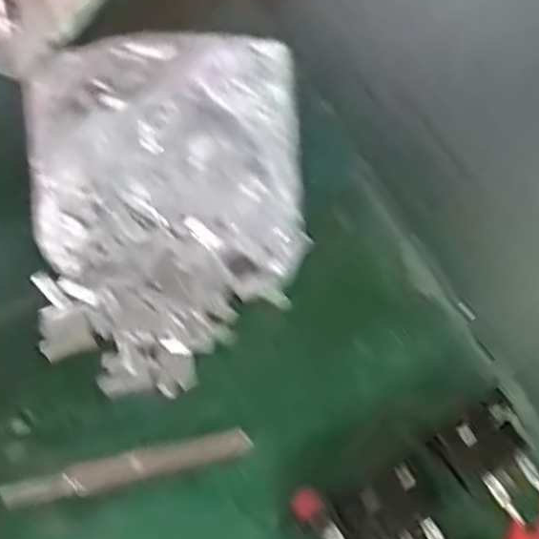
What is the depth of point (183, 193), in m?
0.439
